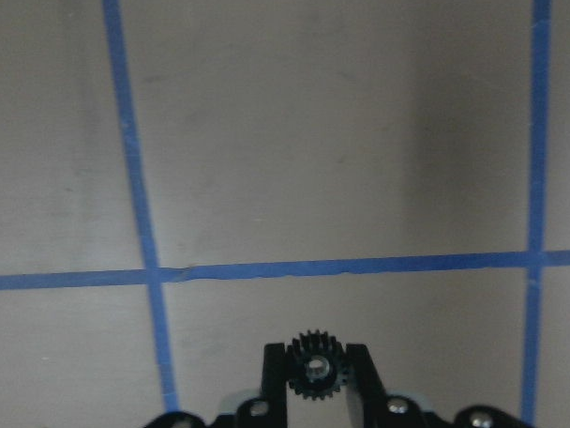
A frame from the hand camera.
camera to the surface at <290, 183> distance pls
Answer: 26.5 cm
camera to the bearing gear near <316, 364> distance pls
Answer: 14.2 cm
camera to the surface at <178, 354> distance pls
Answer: 29.2 cm
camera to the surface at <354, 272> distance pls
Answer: 27.5 cm
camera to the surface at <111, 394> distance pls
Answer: 30.0 cm
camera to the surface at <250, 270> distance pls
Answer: 27.7 cm
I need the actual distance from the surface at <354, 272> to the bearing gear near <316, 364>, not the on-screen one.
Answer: 13.7 cm
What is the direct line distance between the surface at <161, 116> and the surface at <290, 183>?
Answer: 8.6 cm
